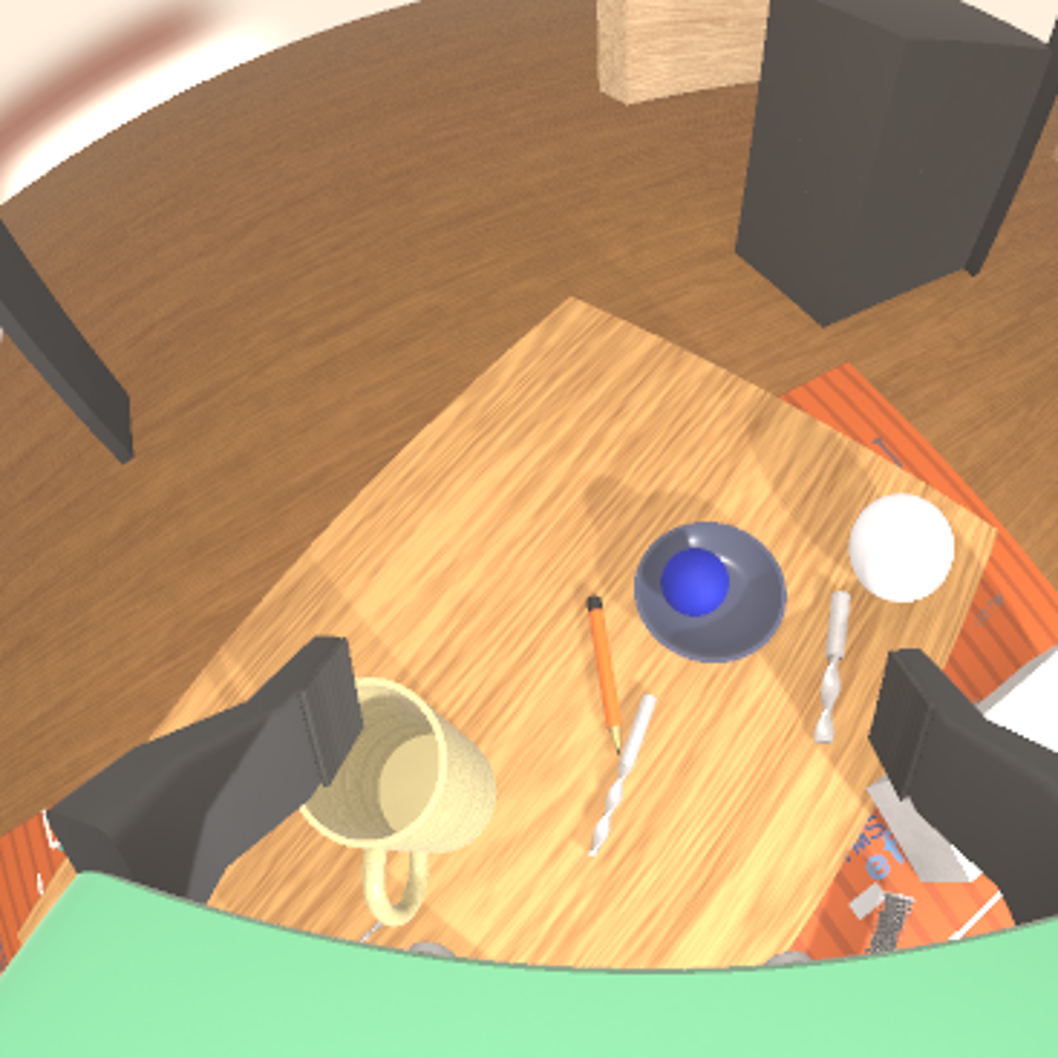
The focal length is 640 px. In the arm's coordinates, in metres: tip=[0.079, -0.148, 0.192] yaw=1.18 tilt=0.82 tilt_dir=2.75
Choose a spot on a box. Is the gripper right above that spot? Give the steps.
Box: pixel (1036, 707)
Going straight down, the gripper lands at: (616, 802)
Gap right in the image ≈ 0.230 m
Gap up in the image ≈ 0.032 m
Image right, in the arm's axes = (cos(yaw), sin(yaw)) = (cos(1.18), sin(1.18)) = (0.381, 0.925)
Image up, in the arm's axes = (-sin(yaw), cos(yaw)) = (-0.925, 0.381)
Move = gap right × image right + gap up × image up = 0.230 × (0.381, 0.925) + 0.032 × (-0.925, 0.381) = (0.058, 0.225) m
Goal = tip + move = (0.079, -0.148) + (0.058, 0.225) = (0.137, 0.077) m
Length of the move = √(0.058² + 0.225²) = 0.232 m
Lined up (within 0.02 m)? 0.232 ≥ 0.02, so no
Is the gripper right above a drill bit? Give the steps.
Drill bit: pixel (624, 768)
Going straight down, the gripper lands at: (616, 802)
Gap right in the image ≈ 0.003 m
Gap up in the image ≈ 0.019 m
Image right, in the arm's axes = (cos(yaw), sin(yaw)) = (cos(1.18), sin(1.18)) = (0.381, 0.925)
Image up, in the arm's axes = (-sin(yaw), cos(yaw)) = (-0.925, 0.381)
Move = gap right × image right + gap up × image up = 0.003 × (0.381, 0.925) + 0.019 × (-0.925, 0.381) = (-0.016, 0.010) m
Goal = tip + move = (0.079, -0.148) + (-0.016, 0.010) = (0.063, -0.138) m
Length of the move = √((-0.016)² + 0.010²) = 0.019 m
Lined up (within 0.02 m)? 0.019 < 0.02, so yes
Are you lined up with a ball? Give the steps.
Ball: pixel (696, 580)
Going straight down, the gripper lands at: (616, 802)
Gap right in the image ≈ 0.041 m
Gap up in the image ≈ 0.116 m
Image right, in the arm's axes = (cos(yaw), sin(yaw)) = (cos(1.18), sin(1.18)) = (0.381, 0.925)
Image up, in the arm's axes = (-sin(yaw), cos(yaw)) = (-0.925, 0.381)
Move = gap right × image right + gap up × image up = 0.041 × (0.381, 0.925) + 0.116 × (-0.925, 0.381) = (-0.092, 0.082) m
Goal = tip + move = (0.079, -0.148) + (-0.092, 0.082) = (-0.013, -0.066) m
Length of the move = √((-0.092)² + 0.082²) = 0.123 m
Lined up (within 0.02 m)? 0.123 ≥ 0.02, so no
